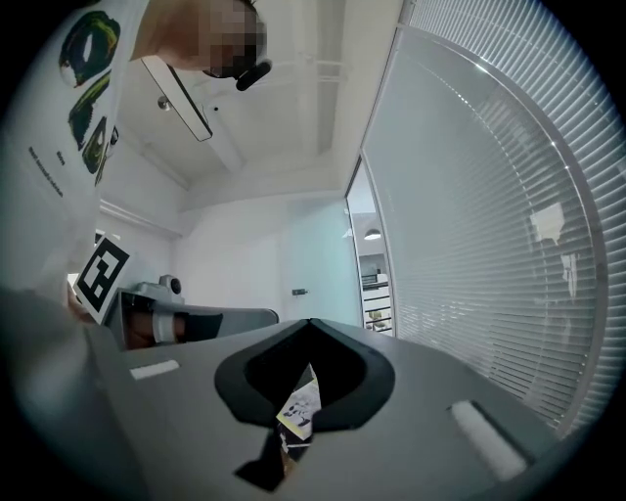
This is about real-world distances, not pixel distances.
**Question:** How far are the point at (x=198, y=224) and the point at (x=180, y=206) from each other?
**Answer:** 0.72 metres

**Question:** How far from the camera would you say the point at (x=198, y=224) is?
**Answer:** 2.15 metres

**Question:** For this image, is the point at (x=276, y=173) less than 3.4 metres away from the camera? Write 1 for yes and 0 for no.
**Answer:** 1

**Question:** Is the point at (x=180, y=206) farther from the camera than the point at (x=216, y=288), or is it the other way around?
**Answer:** the point at (x=180, y=206)

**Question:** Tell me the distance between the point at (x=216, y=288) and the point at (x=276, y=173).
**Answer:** 2.12 metres

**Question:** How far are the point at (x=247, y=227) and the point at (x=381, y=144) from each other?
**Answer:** 1.99 metres

